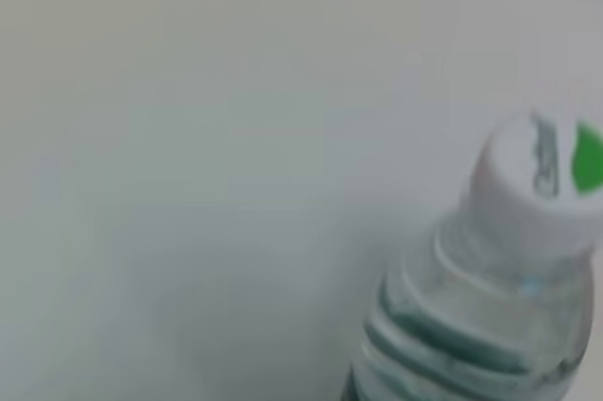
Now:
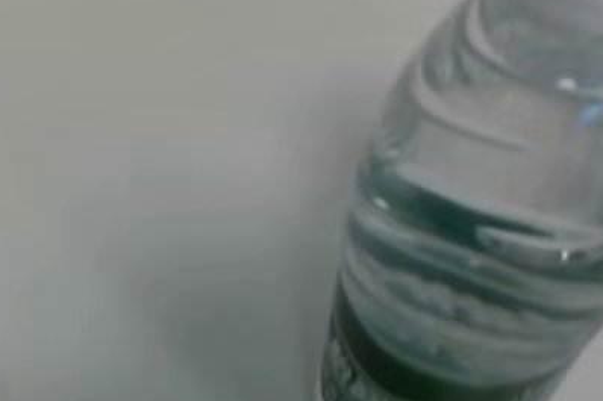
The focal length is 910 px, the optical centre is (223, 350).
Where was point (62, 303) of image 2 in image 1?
[127, 354]
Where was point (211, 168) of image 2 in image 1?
[254, 250]
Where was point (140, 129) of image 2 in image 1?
[198, 212]
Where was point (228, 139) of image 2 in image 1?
[269, 227]
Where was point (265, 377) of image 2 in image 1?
out of view
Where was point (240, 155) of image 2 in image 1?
[278, 241]
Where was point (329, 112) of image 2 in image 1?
[354, 211]
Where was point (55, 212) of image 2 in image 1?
[125, 277]
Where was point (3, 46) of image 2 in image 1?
[91, 131]
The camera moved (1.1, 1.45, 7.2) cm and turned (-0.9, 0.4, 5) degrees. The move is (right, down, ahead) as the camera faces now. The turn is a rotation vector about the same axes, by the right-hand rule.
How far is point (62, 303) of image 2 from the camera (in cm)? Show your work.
Same point in image 1: (127, 354)
Lens distortion: small
Corrected for the turn = (127, 354) rotated by (0.9, -0.4, -5) degrees = (121, 348)
Parallax in x = 121 - 62 = 59 px
Pixels from centre = 121 - 223 = -102 px
Depth = (focal length · move right - pixels from centre · move ahead) / parallax = (910 · 1.1 - (-102) · 7.2) / 59 = (1001 - (-734.4)) / 59 = 1735.4 / 59 = 29.4 cm
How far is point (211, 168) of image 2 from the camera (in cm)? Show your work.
Same point in image 1: (254, 250)
Lens distortion: small
Corrected for the turn = (254, 250) rotated by (0.9, -0.4, -5) degrees = (238, 233)
Parallax in y = 233 - 168 = 65 px
Pixels from centre = 233 - 350 = -117 px
Depth = (focal length · move down - pixels from centre · move ahead) / parallax = (910 · 1.45 - (-117) · 7.2) / 65 = (1319.5 - (-842.4)) / 65 = 2161.9 / 65 = 33.3 cm
